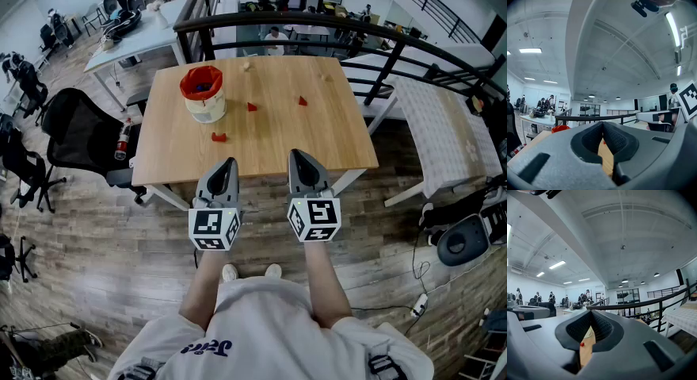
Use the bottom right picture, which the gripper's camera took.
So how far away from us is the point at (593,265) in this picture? 1695 mm
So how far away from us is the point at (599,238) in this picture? 1977 mm
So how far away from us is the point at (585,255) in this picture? 1186 mm
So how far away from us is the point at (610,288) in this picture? 6830 mm
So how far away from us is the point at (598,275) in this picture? 2582 mm
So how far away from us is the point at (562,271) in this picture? 4201 mm
